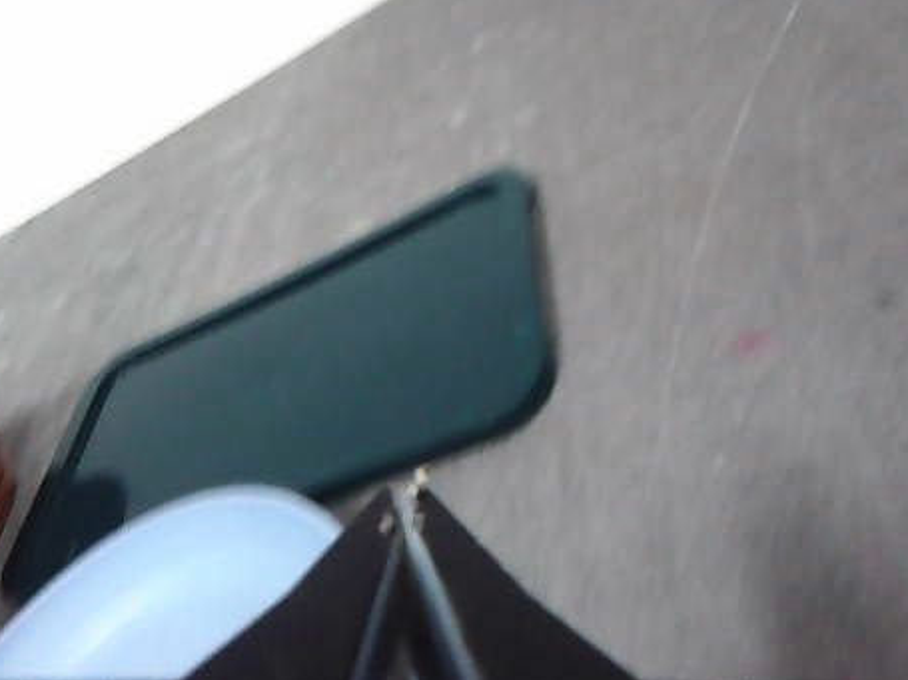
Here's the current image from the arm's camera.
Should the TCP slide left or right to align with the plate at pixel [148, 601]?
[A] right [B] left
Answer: B
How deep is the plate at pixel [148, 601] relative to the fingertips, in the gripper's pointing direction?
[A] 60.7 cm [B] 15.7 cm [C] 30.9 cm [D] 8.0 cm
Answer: B
